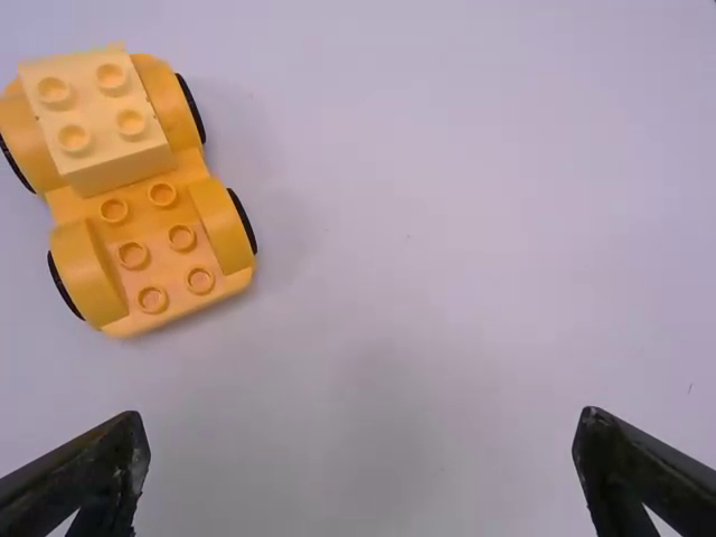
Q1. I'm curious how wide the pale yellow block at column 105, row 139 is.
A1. 31 millimeters

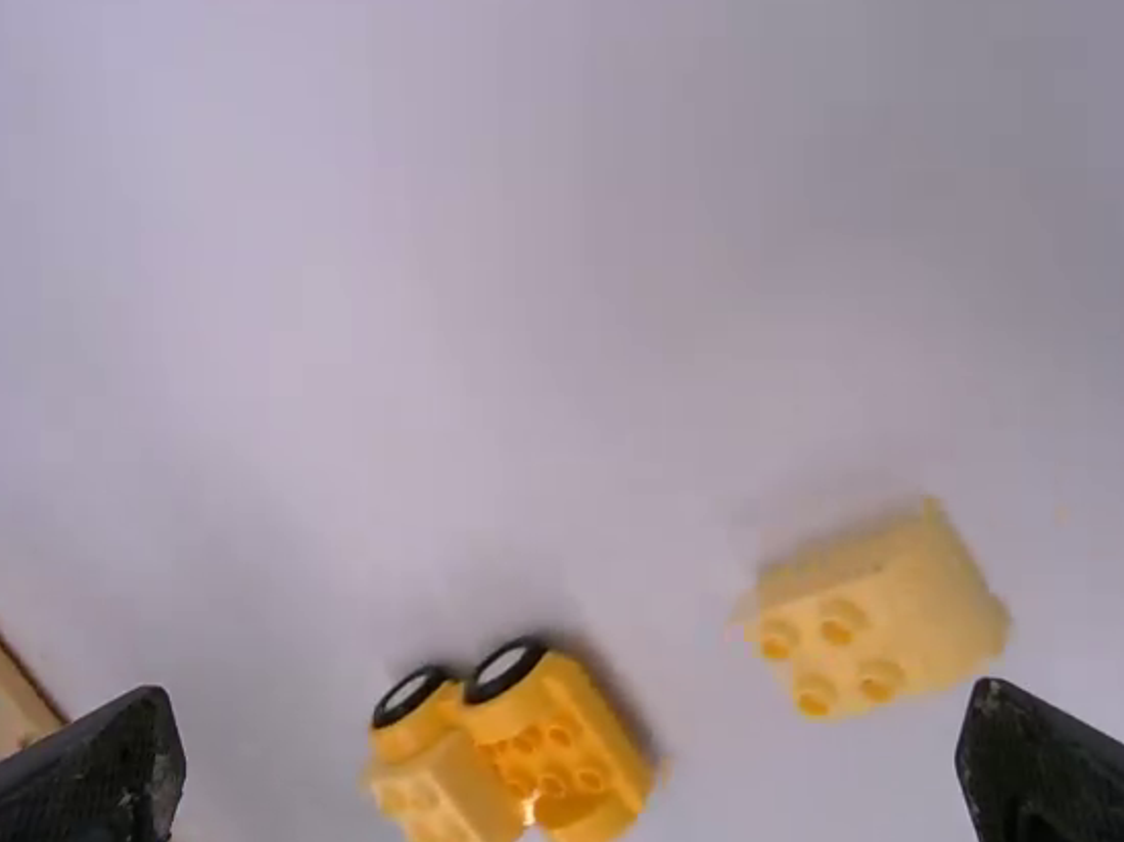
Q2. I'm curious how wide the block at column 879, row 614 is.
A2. 36 millimeters

